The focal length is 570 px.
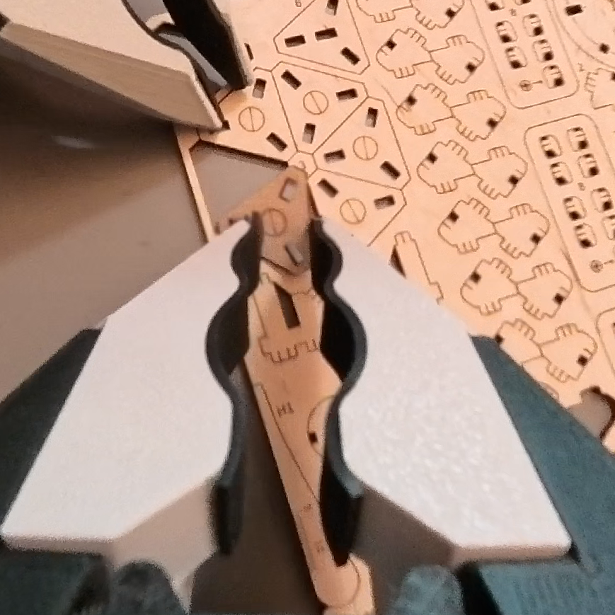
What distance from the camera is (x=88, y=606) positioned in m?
0.06

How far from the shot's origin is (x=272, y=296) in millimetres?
161

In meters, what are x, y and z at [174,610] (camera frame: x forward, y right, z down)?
(0.059, -0.013, 0.030)

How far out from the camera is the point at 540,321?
0.17 m

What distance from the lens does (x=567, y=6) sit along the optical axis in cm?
18.7

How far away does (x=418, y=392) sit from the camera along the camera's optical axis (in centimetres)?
8.5

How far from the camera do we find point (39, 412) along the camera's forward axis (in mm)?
79

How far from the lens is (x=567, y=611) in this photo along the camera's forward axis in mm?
61

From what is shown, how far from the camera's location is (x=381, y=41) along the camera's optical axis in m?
0.17

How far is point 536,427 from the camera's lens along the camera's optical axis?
80mm
